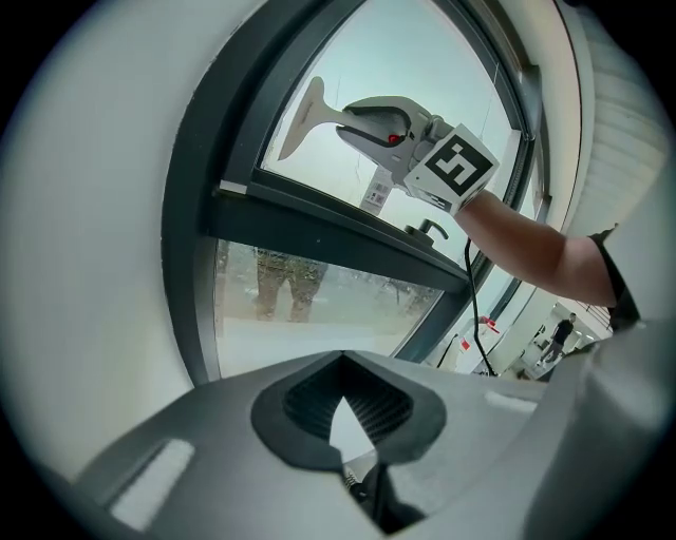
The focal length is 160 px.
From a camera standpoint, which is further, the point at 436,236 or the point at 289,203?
the point at 436,236

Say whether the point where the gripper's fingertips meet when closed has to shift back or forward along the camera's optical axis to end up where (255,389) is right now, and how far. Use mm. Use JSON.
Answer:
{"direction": "back", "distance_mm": 54}

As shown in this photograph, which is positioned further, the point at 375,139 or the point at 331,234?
the point at 331,234

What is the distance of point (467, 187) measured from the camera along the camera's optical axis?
0.383 feet

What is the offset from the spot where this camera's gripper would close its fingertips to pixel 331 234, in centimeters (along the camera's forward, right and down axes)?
(14.5, -2.3, -11.3)

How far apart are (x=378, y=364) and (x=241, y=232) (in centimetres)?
22.7

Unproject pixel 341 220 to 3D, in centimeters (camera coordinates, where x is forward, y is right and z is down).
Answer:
(24.2, 0.2, -7.9)

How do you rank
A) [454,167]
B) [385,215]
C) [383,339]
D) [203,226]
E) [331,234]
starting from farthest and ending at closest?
[383,339] > [385,215] > [331,234] > [203,226] > [454,167]

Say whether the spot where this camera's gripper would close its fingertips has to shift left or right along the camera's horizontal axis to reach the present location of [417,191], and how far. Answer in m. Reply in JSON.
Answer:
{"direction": "right", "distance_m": 0.079}

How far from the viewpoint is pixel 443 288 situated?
1.705 ft

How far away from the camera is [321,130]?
8.69 inches

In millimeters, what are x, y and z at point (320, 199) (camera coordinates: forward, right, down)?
(227, -30, -108)

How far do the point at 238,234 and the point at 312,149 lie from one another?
0.621 ft

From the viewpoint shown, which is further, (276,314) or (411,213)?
(276,314)

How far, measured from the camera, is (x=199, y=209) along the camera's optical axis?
0.485 feet

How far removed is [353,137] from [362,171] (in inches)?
4.38

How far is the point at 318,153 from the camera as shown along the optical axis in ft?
0.79

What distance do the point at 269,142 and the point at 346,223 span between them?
16.5cm

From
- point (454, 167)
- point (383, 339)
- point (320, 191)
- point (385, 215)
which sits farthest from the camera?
point (383, 339)

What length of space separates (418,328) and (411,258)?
23.07 inches

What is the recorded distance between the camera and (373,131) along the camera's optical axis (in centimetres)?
17.2

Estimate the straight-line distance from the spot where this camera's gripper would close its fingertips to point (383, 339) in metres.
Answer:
0.77

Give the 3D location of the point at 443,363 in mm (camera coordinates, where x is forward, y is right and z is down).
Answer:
(717, 568, 511)

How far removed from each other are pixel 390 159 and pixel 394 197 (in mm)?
173

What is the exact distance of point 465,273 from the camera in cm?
55.0

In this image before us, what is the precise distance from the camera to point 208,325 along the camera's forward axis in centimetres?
27.4

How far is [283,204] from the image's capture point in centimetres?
19.7
